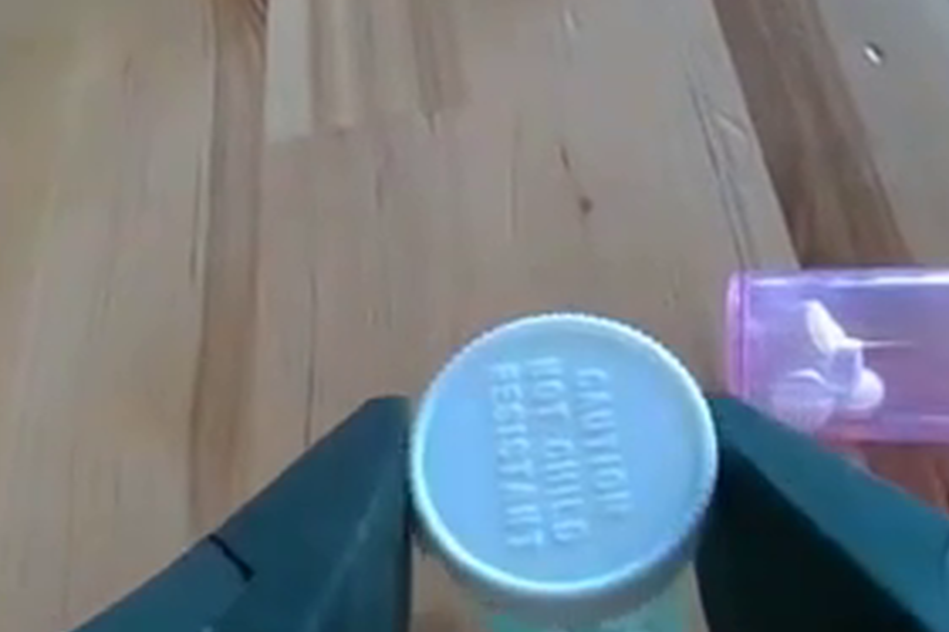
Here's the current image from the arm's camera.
The cap at [562, 441] is roughly 1.0 inches across.
From the lens, the cap at [562, 441] is about 3.6 inches away.
